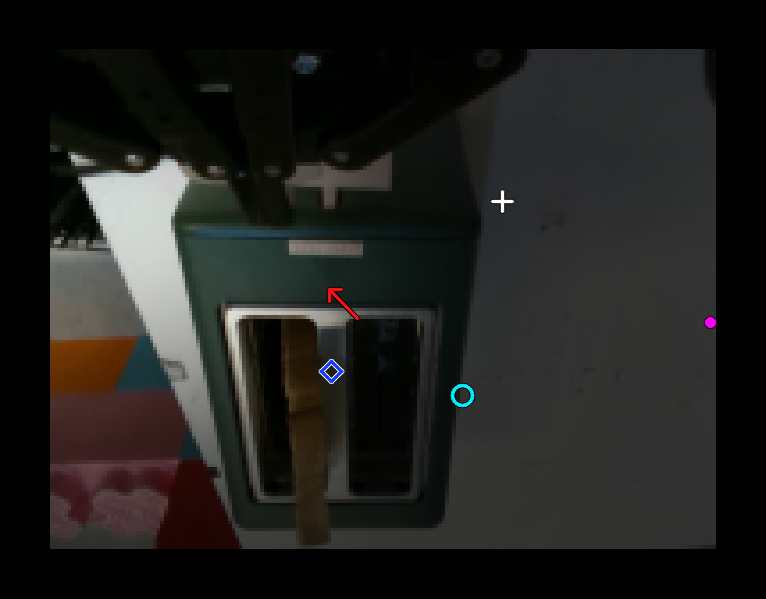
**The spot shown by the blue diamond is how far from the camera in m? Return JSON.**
{"estimate_m": 0.302}

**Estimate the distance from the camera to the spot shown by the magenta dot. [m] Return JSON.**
{"estimate_m": 0.509}

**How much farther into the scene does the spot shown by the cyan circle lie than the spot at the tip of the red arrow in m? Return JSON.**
{"estimate_m": 0.283}

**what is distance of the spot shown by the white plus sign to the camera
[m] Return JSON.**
{"estimate_m": 0.439}

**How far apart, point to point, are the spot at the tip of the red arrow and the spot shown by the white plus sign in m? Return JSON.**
{"estimate_m": 0.210}

